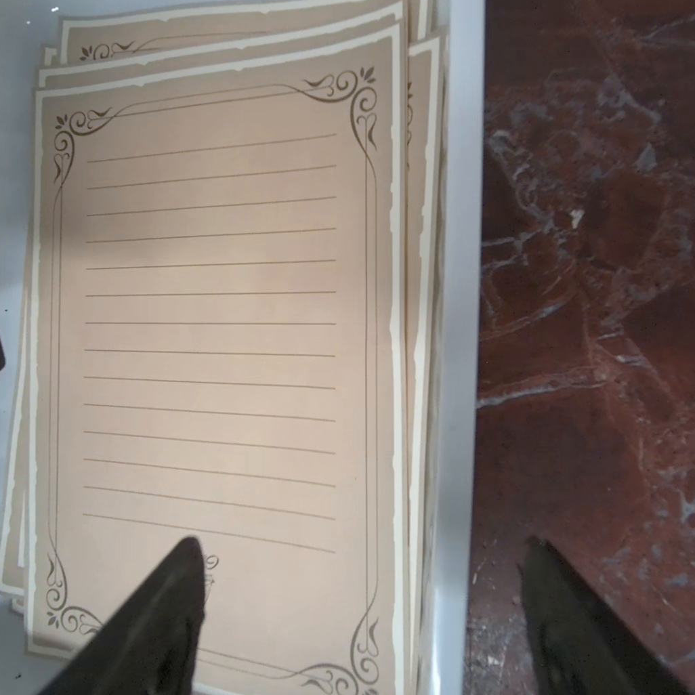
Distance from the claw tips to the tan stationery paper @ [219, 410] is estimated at 4.7in.
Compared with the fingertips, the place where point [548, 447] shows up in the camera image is higher.
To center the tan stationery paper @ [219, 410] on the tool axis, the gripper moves 2.5in left and 1.6in down.
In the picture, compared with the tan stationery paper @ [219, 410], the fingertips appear lower.
